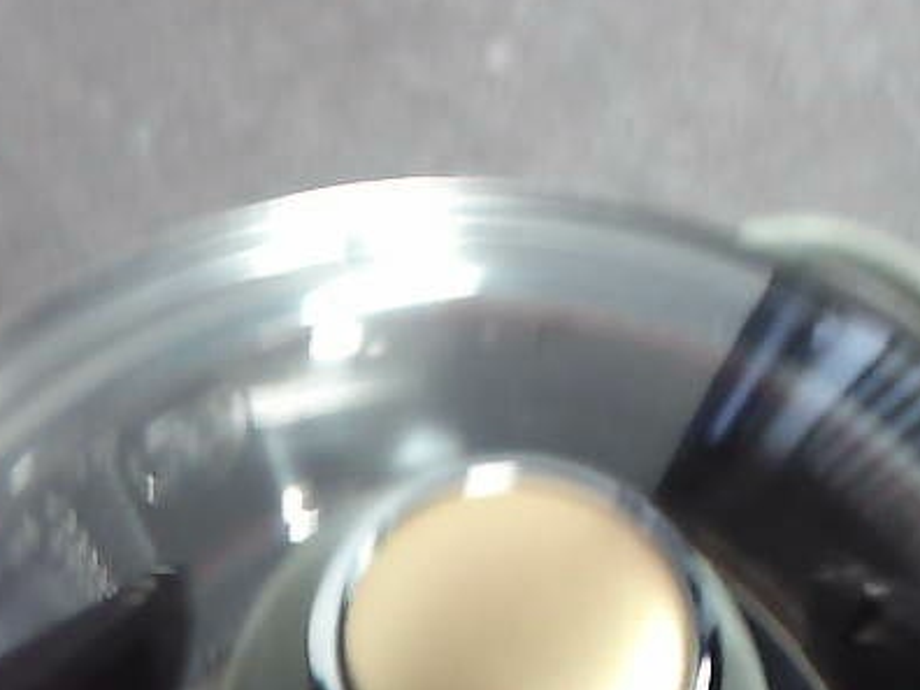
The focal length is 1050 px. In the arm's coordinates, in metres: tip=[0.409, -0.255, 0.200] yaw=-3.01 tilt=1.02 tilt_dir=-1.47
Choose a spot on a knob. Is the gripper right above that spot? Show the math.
Knob: at (521, 660)
Where the gripper would land: (502, 593)
Offset right in the image ~ 0.001 m
Offset up in the image ~ -0.013 m
Image right, in the arm's axes = (cos(yaw), sin(yaw)) = (cos(-3.01), sin(-3.01)) = (-0.991, -0.131)
Image up, in the arm's axes = (-sin(yaw), cos(yaw)) = (0.131, -0.991)
Move = offset right * image right + offset up * image up = 0.001 * (-0.991, -0.131) + (-0.013) * (0.131, -0.991) = (-0.003, 0.013) m
Target = tip + move = (0.409, -0.255) + (-0.003, 0.013) = (0.406, -0.242) m
Length of the move = sqrt((-0.003)**2 + 0.013**2) = 0.013 m
Lined up (within 0.02 m)? 0.013 < 0.02, so yes
